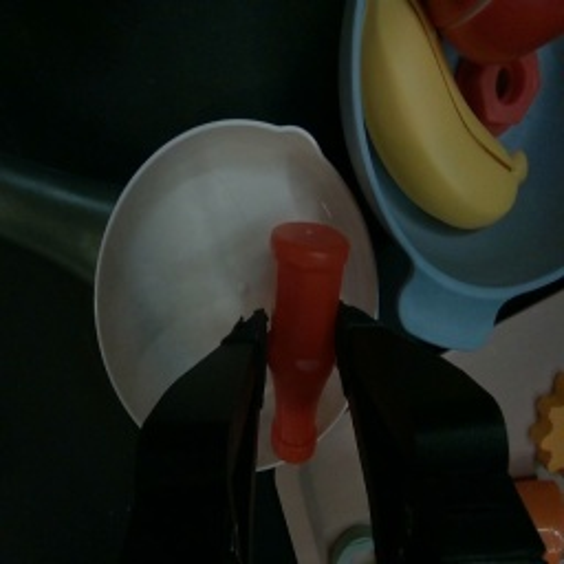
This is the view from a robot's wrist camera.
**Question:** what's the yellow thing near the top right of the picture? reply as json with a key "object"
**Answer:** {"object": "toy banana"}

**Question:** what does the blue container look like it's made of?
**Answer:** it looks like it's made of smooth plastic.

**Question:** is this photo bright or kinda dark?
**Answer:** it's pretty dark, with dim lighting over the whole scene.

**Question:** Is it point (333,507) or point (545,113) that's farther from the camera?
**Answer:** Point (333,507)

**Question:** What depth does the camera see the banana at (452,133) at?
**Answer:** 14 centimeters

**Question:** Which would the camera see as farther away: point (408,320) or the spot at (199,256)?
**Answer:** The spot at (199,256)

